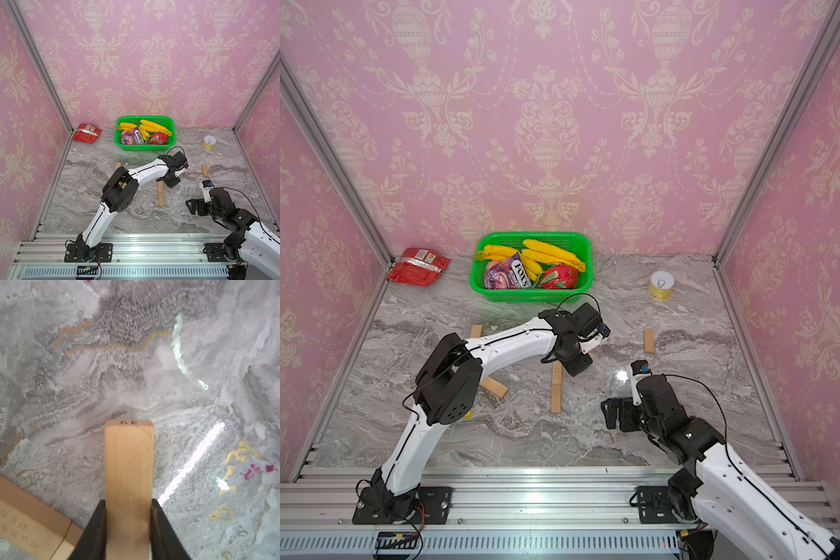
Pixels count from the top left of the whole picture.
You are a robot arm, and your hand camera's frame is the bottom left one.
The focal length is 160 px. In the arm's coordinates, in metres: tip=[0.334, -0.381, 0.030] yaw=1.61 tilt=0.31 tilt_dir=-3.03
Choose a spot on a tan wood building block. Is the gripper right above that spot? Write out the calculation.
Tan wood building block: pixel (129, 464)
Spot straight below the gripper: (128, 506)
Gap right in the picture: about 0.000 m
Gap up in the picture: about 0.030 m
Picture right, in the arm's axes = (cos(yaw), sin(yaw)) = (cos(1.61), sin(1.61)) = (-0.039, 0.999)
Picture up, in the arm's axes = (-sin(yaw), cos(yaw)) = (-0.999, -0.039)
Move = gap right * picture right + gap up * picture up = 0.000 * (-0.039, 0.999) + 0.030 * (-0.999, -0.039) = (-0.030, -0.001) m
New position = tip + move = (0.334, -0.381) + (-0.030, -0.001) = (0.304, -0.382) m
Distance to move = sqrt((-0.030)^2 + (-0.001)^2) = 0.030 m
Lined up (within 0.02 m)? 0.030 >= 0.02, so no
